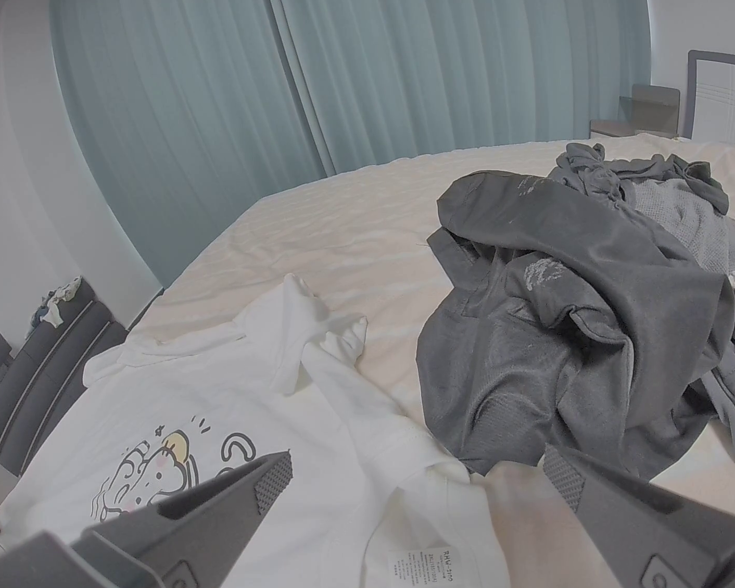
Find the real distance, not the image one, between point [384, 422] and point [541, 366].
4 inches
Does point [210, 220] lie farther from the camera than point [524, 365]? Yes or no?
yes
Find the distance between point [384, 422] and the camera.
6 inches
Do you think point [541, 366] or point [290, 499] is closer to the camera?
point [541, 366]
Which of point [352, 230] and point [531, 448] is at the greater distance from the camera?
point [352, 230]
